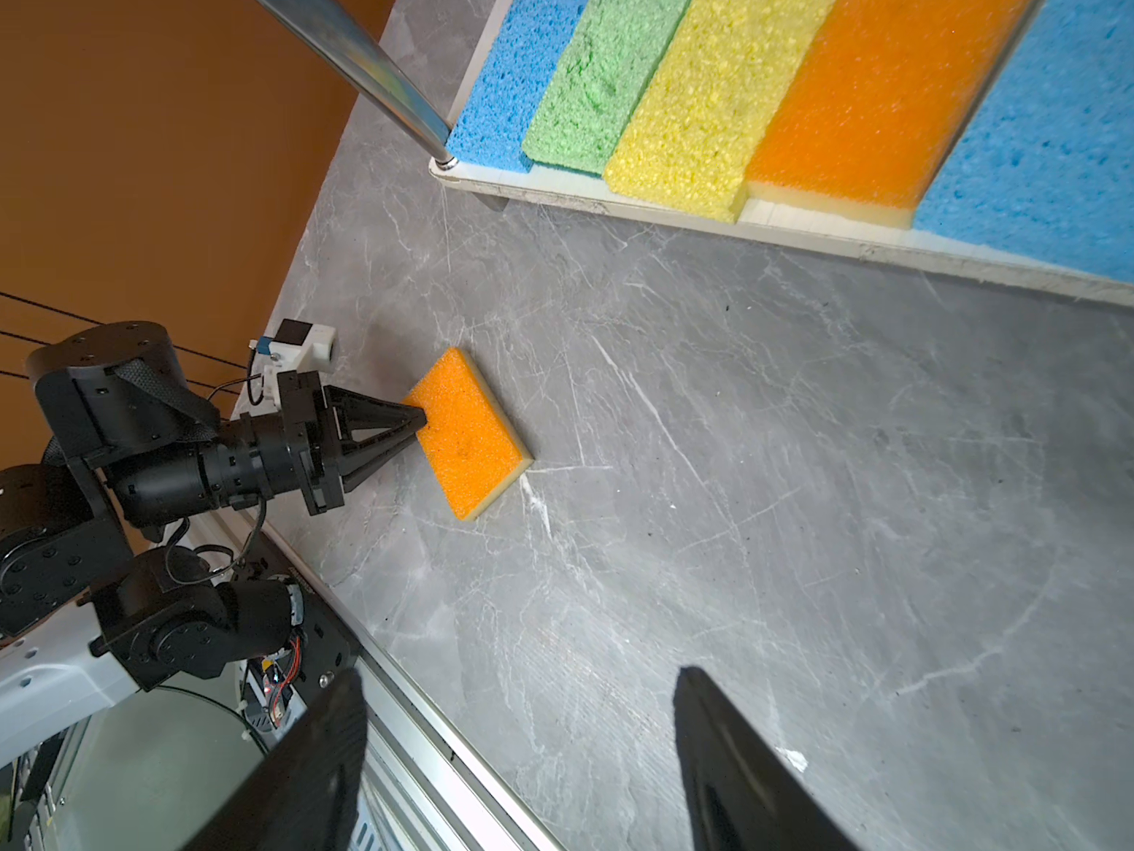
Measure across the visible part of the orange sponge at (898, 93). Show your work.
Real size ≈ 7.3 cm
Endpoints: (811, 46), (960, 127)
Size in the image = √((960 − 811)² + (127 − 46)²) = 170 px
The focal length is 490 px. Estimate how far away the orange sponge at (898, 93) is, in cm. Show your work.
Distance = focal length × real size / size in the image = 490 × 7.3 / 170 = 21.0 cm
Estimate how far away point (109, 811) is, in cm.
58.6
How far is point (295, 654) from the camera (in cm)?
44.0
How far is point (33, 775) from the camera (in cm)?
72.1
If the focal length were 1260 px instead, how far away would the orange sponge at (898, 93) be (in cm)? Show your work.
Distance = focal length × real size / size in the image = 1260 × 7.3 / 170 = 54.1 cm
